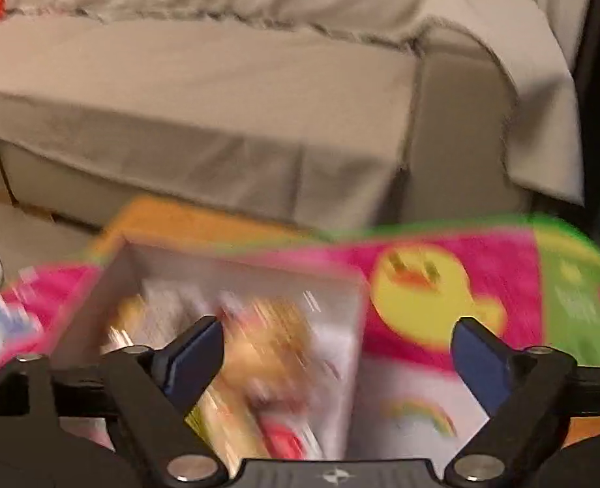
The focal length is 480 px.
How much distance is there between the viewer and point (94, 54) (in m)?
1.119

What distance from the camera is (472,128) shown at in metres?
0.728

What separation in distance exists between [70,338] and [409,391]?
0.824ft

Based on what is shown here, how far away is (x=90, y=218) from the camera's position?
46.15 inches

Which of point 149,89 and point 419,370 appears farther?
point 149,89

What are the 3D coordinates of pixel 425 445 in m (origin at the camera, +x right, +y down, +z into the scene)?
(0.086, 0.144, 0.318)

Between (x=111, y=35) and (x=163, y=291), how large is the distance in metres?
1.131

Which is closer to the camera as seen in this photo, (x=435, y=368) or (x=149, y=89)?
(x=435, y=368)

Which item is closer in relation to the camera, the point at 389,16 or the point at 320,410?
the point at 320,410

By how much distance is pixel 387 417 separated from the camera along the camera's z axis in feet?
1.105

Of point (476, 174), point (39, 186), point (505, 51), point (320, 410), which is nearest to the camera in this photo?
point (320, 410)

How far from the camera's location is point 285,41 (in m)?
1.165

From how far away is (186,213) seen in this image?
1.736ft

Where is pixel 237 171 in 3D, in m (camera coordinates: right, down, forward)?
(-0.119, -0.136, 0.909)

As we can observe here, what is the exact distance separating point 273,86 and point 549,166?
565mm

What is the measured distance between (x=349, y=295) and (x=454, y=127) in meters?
0.489

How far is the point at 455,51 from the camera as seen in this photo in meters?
0.671

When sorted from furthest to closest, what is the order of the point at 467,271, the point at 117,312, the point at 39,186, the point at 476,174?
the point at 39,186 → the point at 476,174 → the point at 467,271 → the point at 117,312

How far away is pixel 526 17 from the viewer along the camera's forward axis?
2.737 feet

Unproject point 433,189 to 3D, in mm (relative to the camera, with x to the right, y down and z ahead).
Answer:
(231, -93, 819)

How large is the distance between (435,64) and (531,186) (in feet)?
0.877

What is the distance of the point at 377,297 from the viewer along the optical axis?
430mm

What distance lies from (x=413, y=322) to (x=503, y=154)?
18.03 inches
